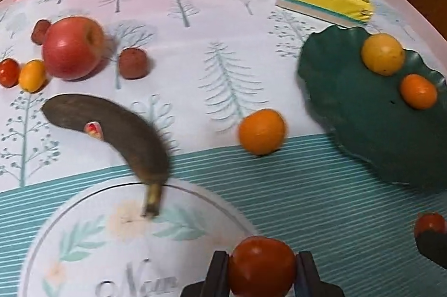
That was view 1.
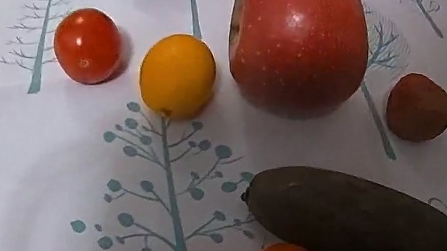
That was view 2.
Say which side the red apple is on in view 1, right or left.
left

